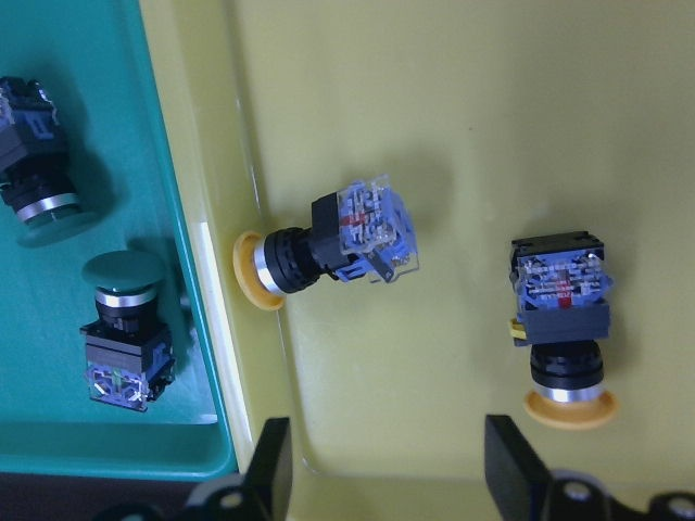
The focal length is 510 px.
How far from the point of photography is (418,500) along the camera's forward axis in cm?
26.1

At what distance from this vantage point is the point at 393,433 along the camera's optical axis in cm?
26.8

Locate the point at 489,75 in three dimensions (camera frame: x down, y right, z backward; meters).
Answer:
(-0.077, 0.058, -0.209)

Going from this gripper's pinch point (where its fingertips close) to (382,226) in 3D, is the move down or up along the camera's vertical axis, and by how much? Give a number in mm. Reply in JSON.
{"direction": "up", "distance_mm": 71}

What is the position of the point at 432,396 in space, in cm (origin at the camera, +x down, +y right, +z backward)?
(6.9, 4.2, -25.7)

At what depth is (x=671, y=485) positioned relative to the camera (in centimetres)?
24.4

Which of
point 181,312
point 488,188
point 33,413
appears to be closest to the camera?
point 488,188

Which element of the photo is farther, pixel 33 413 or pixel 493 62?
pixel 33 413

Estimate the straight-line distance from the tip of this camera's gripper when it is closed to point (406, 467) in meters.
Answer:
0.125

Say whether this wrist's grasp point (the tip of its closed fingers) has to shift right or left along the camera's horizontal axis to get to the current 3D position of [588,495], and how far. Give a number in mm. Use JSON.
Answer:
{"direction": "right", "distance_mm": 39}

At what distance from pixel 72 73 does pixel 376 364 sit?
0.684 feet

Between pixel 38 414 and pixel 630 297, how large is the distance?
0.344 metres

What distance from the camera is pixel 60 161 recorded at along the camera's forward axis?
0.253 m

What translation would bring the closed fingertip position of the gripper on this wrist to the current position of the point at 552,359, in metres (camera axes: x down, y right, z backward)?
(-0.017, 0.071, -0.047)

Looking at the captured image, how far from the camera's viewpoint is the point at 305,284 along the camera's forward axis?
0.217 metres

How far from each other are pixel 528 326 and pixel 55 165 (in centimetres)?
23.4

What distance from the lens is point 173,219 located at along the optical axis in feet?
0.762

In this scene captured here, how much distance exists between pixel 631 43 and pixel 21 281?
32.9 centimetres

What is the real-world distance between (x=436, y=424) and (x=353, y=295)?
0.265 ft

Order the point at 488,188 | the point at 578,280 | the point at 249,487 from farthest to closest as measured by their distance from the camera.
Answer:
the point at 488,188 → the point at 578,280 → the point at 249,487

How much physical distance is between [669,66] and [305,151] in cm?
15.2

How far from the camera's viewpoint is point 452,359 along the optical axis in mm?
249

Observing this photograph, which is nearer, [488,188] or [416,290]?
[488,188]

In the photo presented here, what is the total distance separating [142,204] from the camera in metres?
0.260

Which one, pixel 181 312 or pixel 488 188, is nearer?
pixel 488 188

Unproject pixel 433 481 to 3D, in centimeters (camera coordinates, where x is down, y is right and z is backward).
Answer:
(11.8, 4.5, -26.8)

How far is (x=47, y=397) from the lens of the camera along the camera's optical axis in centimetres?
31.2
